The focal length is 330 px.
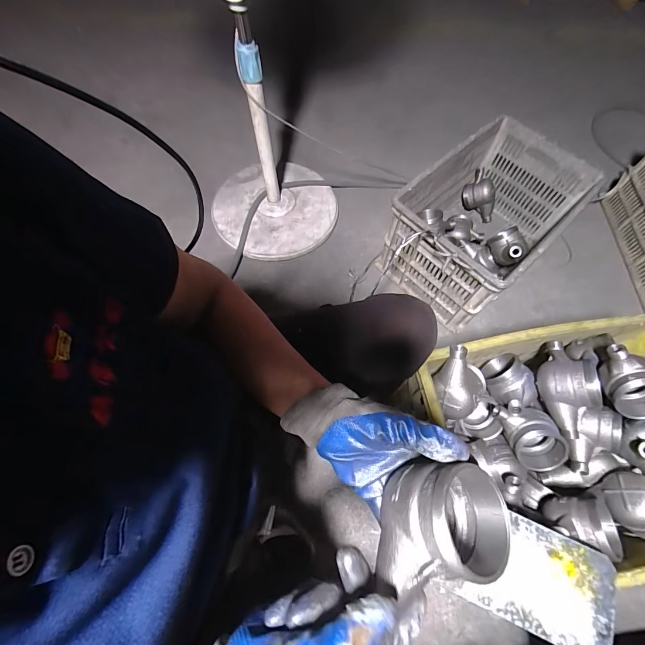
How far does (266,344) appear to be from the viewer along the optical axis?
329mm

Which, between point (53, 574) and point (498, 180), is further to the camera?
point (498, 180)

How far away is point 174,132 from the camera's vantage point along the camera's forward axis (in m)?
1.20

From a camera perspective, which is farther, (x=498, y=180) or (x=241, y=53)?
(x=498, y=180)

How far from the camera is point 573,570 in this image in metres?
0.43

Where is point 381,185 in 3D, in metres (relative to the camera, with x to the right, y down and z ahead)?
(0.200, -0.462, 1.093)

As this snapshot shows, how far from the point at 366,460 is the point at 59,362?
0.818 ft

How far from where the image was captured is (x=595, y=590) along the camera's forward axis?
41.9 centimetres

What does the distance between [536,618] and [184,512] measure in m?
0.47

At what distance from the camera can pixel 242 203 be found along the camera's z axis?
3.324ft

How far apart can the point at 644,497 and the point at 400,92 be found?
4.903ft

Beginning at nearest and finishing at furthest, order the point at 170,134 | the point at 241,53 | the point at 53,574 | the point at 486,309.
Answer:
the point at 53,574, the point at 241,53, the point at 486,309, the point at 170,134

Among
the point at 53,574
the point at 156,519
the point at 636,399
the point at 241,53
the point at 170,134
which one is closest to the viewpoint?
the point at 53,574

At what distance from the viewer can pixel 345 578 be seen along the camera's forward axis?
0.24 meters

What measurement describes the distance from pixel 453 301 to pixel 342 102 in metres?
1.07

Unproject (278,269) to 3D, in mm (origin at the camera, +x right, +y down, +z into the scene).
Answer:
(-125, -159, 972)

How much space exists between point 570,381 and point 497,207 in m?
0.70

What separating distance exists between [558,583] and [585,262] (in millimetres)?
936

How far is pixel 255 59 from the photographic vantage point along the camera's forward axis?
2.106 feet

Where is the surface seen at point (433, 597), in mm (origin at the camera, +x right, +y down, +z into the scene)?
(226, 554, 670)

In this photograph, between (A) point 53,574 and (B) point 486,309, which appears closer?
(A) point 53,574

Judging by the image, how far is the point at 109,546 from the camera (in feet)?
0.59

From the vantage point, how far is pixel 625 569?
0.43 m
